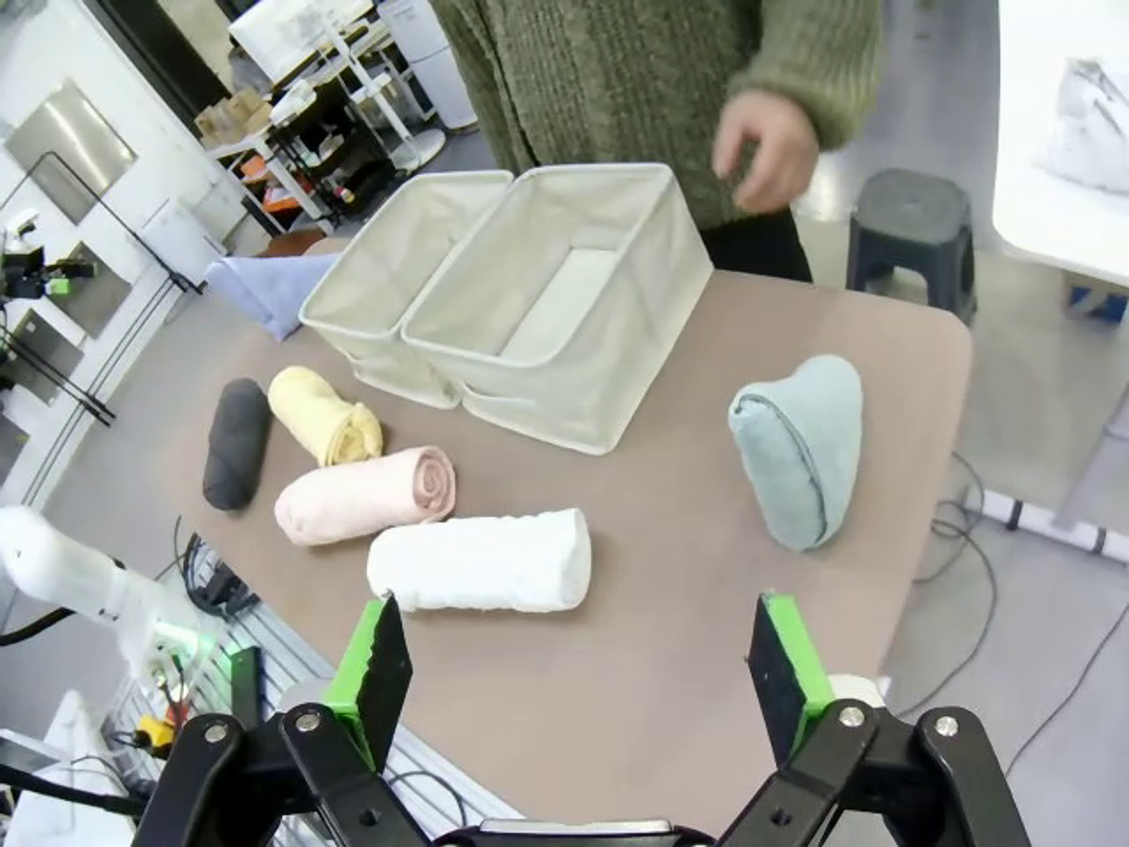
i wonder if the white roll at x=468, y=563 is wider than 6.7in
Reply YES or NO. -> NO
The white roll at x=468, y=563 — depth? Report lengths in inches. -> ~21.8in
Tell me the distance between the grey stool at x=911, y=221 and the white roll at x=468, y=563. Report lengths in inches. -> ~49.9in
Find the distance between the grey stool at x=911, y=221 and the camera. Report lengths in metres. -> ~1.251m
